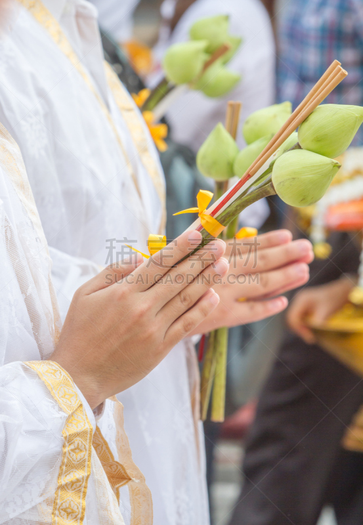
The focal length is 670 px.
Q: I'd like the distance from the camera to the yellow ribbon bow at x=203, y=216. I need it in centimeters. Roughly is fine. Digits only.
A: 57
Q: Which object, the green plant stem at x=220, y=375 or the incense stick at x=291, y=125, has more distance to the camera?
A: green plant stem
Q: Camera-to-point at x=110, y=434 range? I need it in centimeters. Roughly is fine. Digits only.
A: 60
